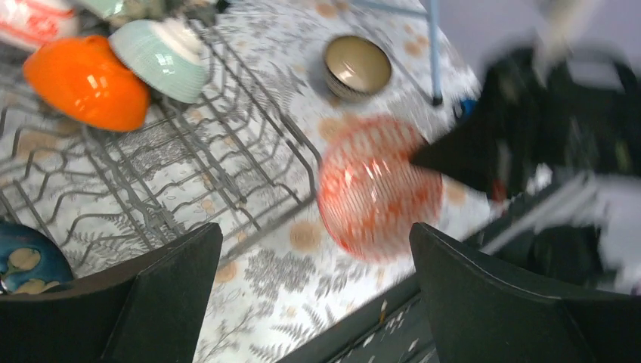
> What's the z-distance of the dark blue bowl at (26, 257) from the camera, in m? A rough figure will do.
Close to 0.25 m.
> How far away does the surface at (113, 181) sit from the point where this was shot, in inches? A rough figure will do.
It's 15 in away.
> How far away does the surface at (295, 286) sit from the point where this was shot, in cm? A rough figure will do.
Its depth is about 39 cm.
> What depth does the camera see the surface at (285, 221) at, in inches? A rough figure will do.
Depth: 16 in.
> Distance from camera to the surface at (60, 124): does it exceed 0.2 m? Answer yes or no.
Yes.
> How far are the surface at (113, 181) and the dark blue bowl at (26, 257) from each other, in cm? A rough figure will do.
Looks like 14 cm.
